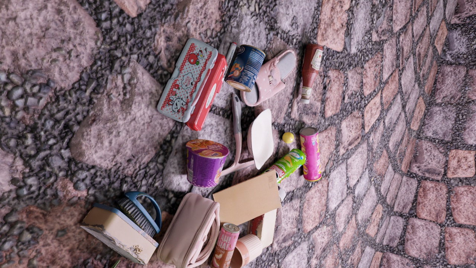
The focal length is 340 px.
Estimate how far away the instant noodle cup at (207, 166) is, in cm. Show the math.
Edge pixels: (207, 139), (207, 187)
Actual size across the view ≈ 12.5 cm
Size in the image = 187 − 139 = 48 px
Distance = focal length × actual size / size in the image = 340 × 12.5 / 48 = 88.5 cm
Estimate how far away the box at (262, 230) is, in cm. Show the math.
Edge pixels: (268, 212), (263, 248)
Actual size across the view ≈ 12.5 cm
Size in the image = √((268 − 263)² + (248 − 212)²) = 36 px
Distance = focal length × actual size / size in the image = 340 × 12.5 / 36 = 118.1 cm
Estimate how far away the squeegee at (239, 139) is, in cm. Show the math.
Edge pixels: (234, 92), (222, 176)
Actual size across the view ≈ 24.8 cm
Size in the image = √((234 − 222)² + (176 − 92)²) = 85 px
Distance = focal length × actual size / size in the image = 340 × 24.8 / 85 = 99.2 cm
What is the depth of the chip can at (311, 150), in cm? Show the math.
Edge pixels: (308, 127), (312, 181)
Actual size across the view ≈ 21.1 cm
Size in the image = √((312 − 308)² + (181 − 127)²) = 54 px
Distance = focal length × actual size / size in the image = 340 × 21.1 / 54 = 132.9 cm
